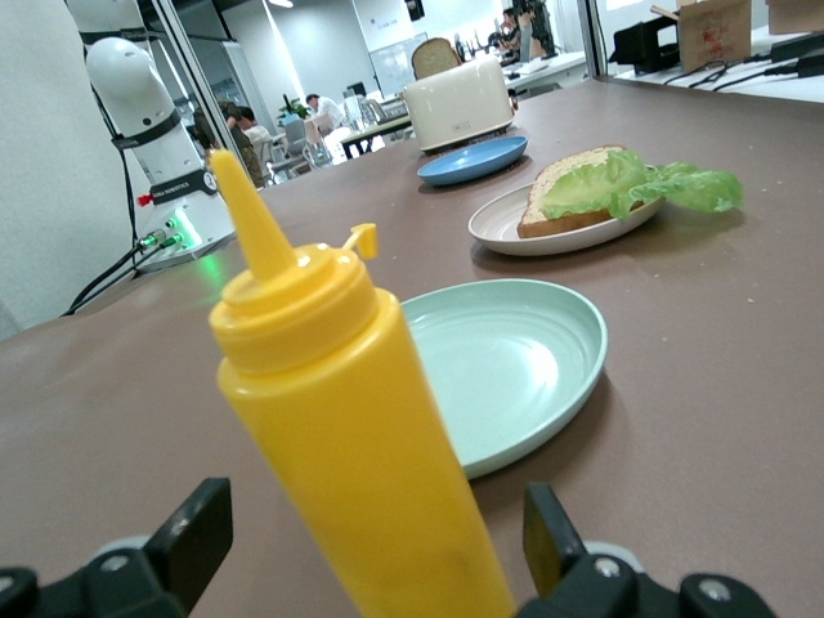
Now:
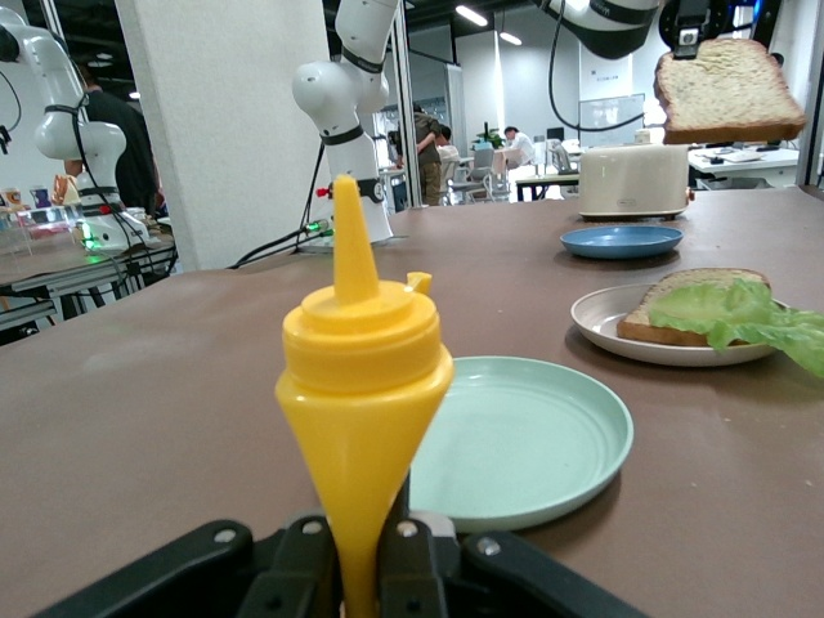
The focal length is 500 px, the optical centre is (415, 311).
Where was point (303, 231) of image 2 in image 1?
[137, 249]
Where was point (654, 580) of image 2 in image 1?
[686, 434]
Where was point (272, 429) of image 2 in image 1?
[212, 461]
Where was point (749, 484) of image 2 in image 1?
[708, 320]
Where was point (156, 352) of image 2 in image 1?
[12, 438]
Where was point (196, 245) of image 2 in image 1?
[6, 304]
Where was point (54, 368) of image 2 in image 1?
out of view
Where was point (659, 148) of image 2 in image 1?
[472, 67]
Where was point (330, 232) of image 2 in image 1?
[171, 240]
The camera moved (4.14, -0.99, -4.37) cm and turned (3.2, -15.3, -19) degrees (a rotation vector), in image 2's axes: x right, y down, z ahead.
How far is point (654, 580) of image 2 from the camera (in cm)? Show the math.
Match in image 1: (686, 434)
Lens distortion: small
Without the rotation = (686, 434) rotated by (-3.2, 15.3, 19) degrees = (821, 618)
Parallax in x = 821 - 654 = 167 px
Pixels from centre = 821 - 415 = 406 px
Depth = (focal length · move right - pixels from centre · move ahead) / parallax = (500 · 4.14 - 406 · (-4.37)) / 167 = (2070 - (-1774.22)) / 167 = 3844.22 / 167 = 23.0 cm
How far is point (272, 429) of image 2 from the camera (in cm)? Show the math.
Match in image 1: (212, 461)
Lens distortion: small
Without the rotation = (212, 461) rotated by (-3.2, 15.3, 19) degrees = (313, 430)
Parallax in x = 313 - 272 = 41 px
Pixels from centre = 313 - 415 = -102 px
Depth = (focal length · move right - pixels from centre · move ahead) / parallax = (500 · 4.14 - (-102) · (-4.37)) / 41 = (2070 - 445.74) / 41 = 1624.26 / 41 = 39.6 cm
